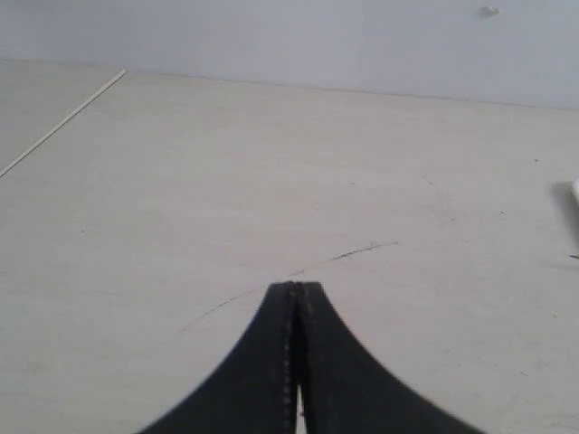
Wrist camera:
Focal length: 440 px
Query: How far must the arm move sideways so the gripper is aligned with the long scratch @ column 362, row 250?
Result: Right 6.3 centimetres.
Query: The long scratch @ column 362, row 250 — how far ahead of the fingertips along the approach axis?
Result: About 24.4 centimetres.
